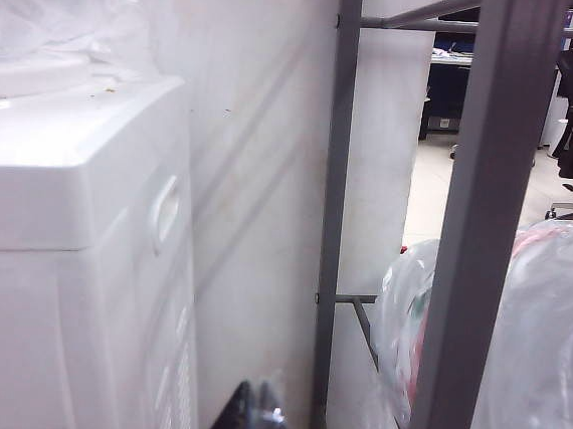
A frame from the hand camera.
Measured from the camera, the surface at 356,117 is 474mm away.
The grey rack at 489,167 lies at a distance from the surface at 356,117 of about 337mm.
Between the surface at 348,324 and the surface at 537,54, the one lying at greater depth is the surface at 348,324.
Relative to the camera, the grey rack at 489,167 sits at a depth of 148mm.
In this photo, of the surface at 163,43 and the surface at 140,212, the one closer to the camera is the surface at 140,212.
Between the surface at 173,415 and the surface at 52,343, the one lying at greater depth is the surface at 173,415.
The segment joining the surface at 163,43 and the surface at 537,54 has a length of 389mm.
